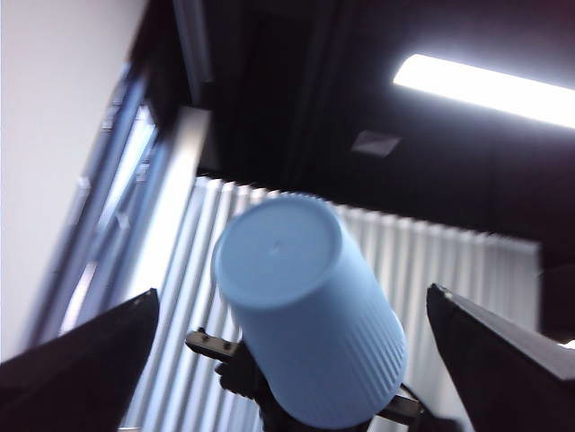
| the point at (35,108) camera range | 126 cm. |
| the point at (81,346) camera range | 9 cm. |
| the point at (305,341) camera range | 17 cm. |
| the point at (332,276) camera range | 16 cm. |
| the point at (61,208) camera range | 152 cm. |
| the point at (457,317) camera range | 11 cm. |
